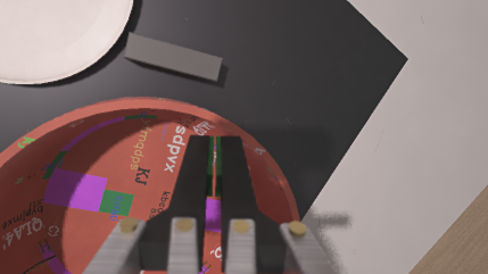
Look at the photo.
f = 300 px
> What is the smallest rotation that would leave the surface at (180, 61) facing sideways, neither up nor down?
90°
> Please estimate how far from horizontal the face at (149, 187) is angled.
0°
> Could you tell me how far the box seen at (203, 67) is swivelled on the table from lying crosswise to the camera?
15°
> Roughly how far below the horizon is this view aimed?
67°
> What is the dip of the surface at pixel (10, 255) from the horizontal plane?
75°
